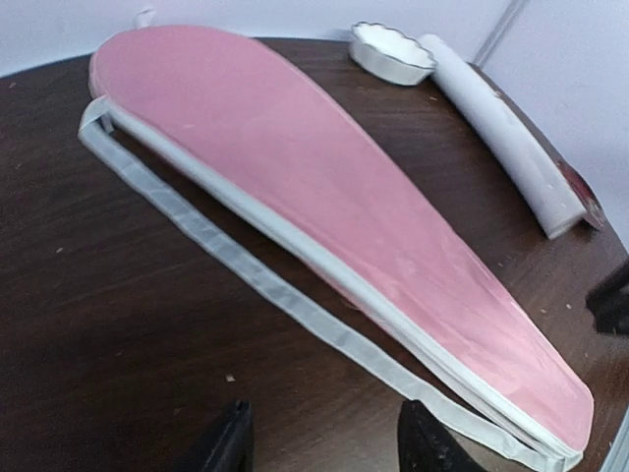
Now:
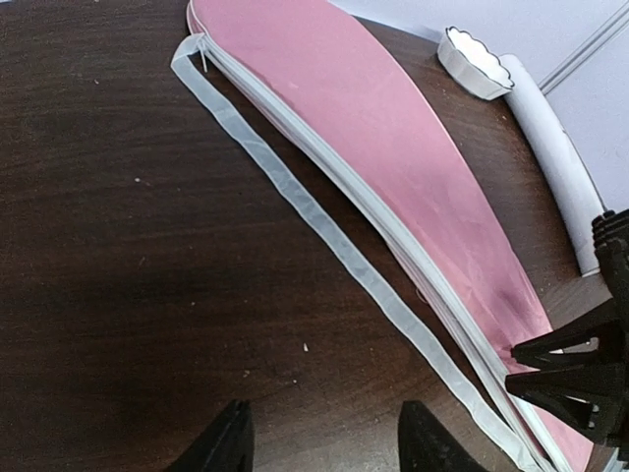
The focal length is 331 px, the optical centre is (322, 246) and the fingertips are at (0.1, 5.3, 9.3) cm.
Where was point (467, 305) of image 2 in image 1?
[396, 303]
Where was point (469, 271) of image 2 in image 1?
[397, 268]
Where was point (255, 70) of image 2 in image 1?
[150, 120]
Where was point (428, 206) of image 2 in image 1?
[342, 209]
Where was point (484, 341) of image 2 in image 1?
[424, 337]
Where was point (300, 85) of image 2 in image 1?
[195, 123]
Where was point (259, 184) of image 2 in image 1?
[166, 229]
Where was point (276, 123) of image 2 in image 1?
[176, 166]
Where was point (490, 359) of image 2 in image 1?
[437, 354]
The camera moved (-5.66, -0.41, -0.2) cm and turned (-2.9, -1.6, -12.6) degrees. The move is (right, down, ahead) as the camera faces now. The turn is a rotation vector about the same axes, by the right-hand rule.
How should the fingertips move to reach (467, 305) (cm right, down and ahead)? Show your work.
Match in image 1: (396, 303)
Lens distortion: too large to triangulate
Estimated depth ≈ 23.0 cm
Right of the camera ≈ 10.9 cm
Down from the camera ≈ 4.5 cm
Offset = (right, down, depth) − fingertips = (10.9, 4.5, 23.0) − (0.1, 5.3, 9.3) = (10.8, -0.8, 13.7) cm
Between the fingers? no
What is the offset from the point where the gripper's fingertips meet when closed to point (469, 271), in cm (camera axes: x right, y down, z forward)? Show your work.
Match in image 1: (397, 268)
Lens distortion: too large to triangulate
Estimated depth ≈ 25.2 cm
Right of the camera ≈ 12.0 cm
Down from the camera ≈ 2.1 cm
Offset = (right, down, depth) − fingertips = (12.0, 2.1, 25.2) − (0.1, 5.3, 9.3) = (11.9, -3.2, 15.9) cm
Between the fingers? no
